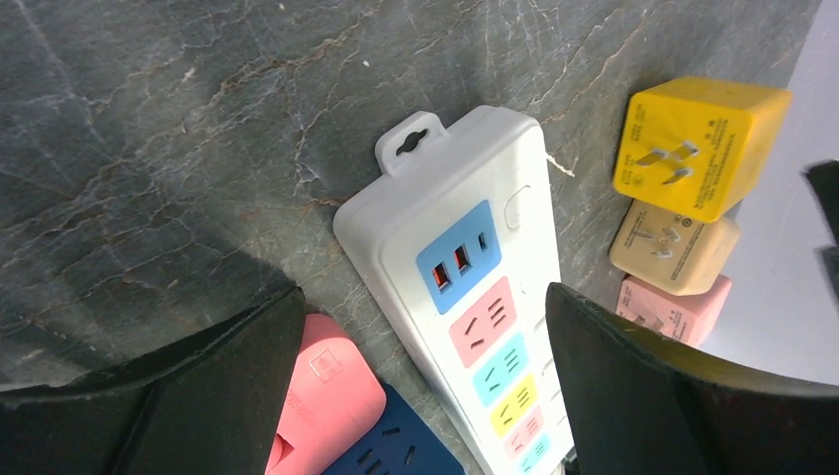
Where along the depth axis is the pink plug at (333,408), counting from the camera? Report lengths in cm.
16.6
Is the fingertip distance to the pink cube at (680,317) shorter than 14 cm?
No.
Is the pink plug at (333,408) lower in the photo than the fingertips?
Yes.
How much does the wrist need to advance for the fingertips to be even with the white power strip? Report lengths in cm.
1.1
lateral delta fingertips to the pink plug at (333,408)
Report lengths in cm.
3.4 left
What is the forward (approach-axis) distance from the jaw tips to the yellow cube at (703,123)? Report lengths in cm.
10.1
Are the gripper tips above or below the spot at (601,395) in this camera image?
Above.
